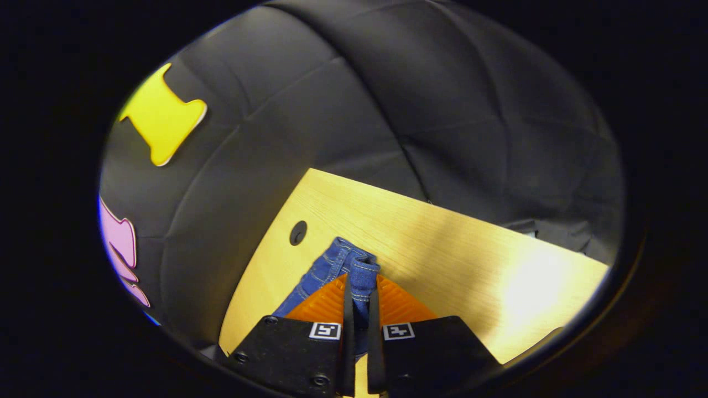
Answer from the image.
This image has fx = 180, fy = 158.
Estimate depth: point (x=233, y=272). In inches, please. 13.7
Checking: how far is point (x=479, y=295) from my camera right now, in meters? 0.090
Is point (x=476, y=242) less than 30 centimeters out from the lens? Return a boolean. True
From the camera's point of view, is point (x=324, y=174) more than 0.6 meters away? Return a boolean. False
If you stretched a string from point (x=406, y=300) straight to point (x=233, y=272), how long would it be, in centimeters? 45.0
